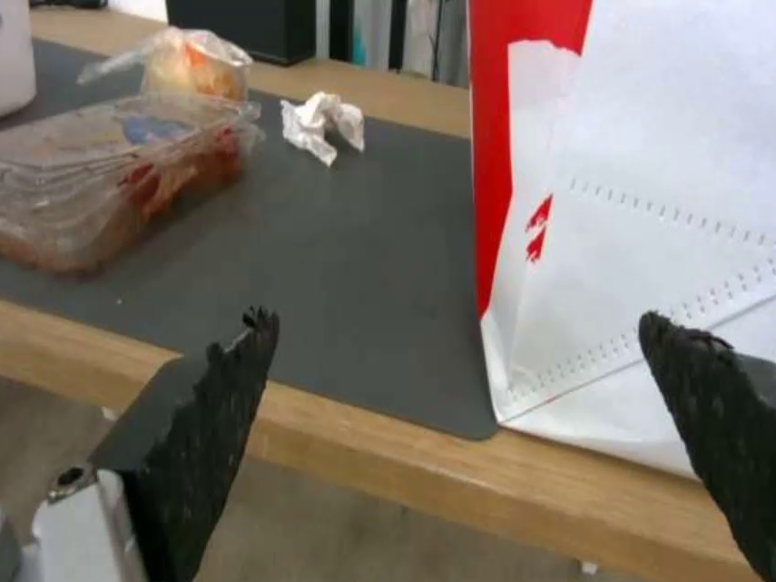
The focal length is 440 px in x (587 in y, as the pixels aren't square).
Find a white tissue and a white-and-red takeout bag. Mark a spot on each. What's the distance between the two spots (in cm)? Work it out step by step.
White tissue: at (307, 121), depth ~ 41.8 cm
White-and-red takeout bag: at (664, 143), depth ~ 16.5 cm
Gap in the image plane ~ 22.5 cm
Depth gap = 41.8 - 16.5 = 25.3 cm
Total distance = sqrt(gap in the image plane**2 + depth gap**2) = sqrt(22.5**2 + 25.3**2) = 33.9 cm
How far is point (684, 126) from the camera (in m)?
0.162
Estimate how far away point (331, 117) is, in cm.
43.7
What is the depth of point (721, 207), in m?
0.166
